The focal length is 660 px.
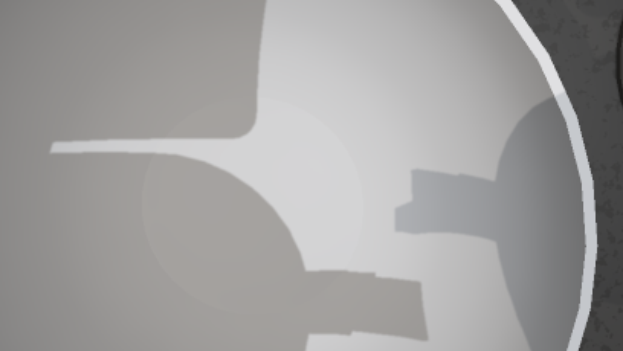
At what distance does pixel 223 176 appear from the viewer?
24.2 cm

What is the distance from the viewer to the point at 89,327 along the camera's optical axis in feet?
0.778

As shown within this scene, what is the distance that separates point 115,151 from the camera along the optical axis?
23.9 cm

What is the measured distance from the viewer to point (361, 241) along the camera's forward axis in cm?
24.3

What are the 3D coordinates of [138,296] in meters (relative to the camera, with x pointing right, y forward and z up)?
(-0.063, 0.246, -0.044)

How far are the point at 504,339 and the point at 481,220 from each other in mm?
38

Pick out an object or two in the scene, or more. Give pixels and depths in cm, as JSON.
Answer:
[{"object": "bowl", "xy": [219, 189], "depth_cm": 24.3}]

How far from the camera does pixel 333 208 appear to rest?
0.242 metres

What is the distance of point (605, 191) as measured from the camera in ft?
0.787

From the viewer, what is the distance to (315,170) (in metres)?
0.240

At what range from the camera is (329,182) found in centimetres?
24.0

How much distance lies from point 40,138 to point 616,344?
0.221 m

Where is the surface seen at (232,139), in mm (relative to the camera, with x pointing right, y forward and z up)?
(-28, 240, 13)
